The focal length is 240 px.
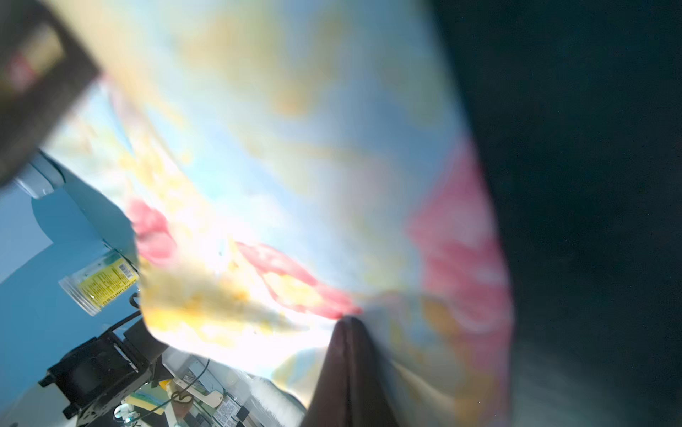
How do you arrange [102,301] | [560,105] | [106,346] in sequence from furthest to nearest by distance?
[102,301] → [106,346] → [560,105]

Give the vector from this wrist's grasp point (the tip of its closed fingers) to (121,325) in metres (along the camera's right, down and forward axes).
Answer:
(-0.352, 0.129, 0.288)

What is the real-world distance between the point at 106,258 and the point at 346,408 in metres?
0.619

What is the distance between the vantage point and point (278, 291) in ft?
0.354

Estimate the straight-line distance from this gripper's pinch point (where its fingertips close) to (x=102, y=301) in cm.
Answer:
59.6

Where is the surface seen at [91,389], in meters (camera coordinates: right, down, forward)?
(-0.322, 0.220, 0.309)

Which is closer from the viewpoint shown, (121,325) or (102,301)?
(121,325)

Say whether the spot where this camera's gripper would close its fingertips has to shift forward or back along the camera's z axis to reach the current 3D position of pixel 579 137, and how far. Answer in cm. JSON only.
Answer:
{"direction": "back", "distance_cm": 5.9}

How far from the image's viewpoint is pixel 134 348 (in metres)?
0.357

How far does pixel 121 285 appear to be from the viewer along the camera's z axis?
47.8 centimetres

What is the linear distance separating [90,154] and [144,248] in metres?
0.055

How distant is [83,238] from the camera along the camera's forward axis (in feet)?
1.718

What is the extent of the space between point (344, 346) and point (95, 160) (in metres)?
0.158

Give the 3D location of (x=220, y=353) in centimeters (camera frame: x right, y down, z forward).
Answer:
(-7.0, 8.0, 13.9)

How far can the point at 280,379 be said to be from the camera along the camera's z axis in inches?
4.95

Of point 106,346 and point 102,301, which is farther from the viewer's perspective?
point 102,301

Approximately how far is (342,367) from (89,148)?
0.161 metres

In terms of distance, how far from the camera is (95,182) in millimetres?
140

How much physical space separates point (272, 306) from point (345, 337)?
0.146ft

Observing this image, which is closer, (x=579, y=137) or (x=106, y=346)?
(x=579, y=137)

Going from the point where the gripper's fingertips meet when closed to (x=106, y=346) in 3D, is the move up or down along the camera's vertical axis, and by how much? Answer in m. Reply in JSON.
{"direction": "down", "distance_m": 0.143}

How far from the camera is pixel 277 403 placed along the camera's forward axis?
0.257 meters

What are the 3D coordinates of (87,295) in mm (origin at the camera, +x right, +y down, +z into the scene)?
(-469, 156, 444)

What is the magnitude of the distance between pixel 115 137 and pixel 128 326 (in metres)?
0.420

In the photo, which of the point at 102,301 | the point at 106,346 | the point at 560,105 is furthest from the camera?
the point at 102,301

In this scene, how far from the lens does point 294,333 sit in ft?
0.375

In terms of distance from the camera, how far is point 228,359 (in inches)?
5.49
